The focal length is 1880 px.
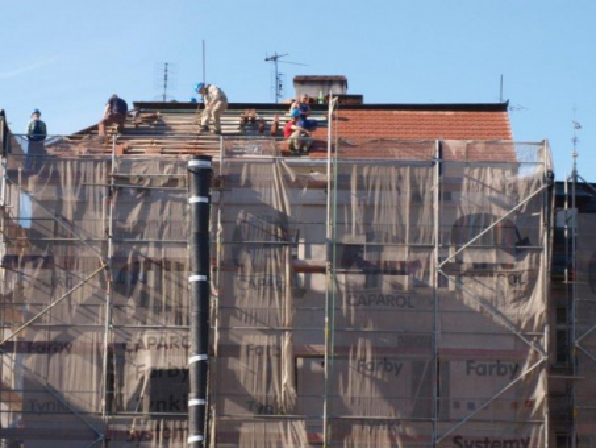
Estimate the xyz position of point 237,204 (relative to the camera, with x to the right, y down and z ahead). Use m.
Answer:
(-1.15, -0.36, 35.71)

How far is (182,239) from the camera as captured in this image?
35.5 metres

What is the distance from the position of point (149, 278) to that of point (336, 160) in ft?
13.8

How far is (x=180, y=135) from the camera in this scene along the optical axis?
40.3m

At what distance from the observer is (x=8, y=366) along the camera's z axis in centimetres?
3515

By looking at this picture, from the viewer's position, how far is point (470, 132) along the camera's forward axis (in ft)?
136

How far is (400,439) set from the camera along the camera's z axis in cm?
3459

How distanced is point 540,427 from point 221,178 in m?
7.58

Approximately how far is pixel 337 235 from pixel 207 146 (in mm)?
4308

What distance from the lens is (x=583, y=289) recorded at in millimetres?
35727

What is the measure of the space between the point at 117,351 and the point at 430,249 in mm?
6177

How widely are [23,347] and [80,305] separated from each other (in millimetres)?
1334

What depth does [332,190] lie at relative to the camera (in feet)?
117

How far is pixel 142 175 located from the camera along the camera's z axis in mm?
35778

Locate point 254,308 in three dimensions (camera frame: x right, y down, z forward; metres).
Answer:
(-0.81, 1.59, 35.21)

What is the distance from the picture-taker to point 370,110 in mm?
43212

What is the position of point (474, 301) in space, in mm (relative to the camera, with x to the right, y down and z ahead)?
(3304, 1442, 35263)

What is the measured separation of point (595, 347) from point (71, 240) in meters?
10.1
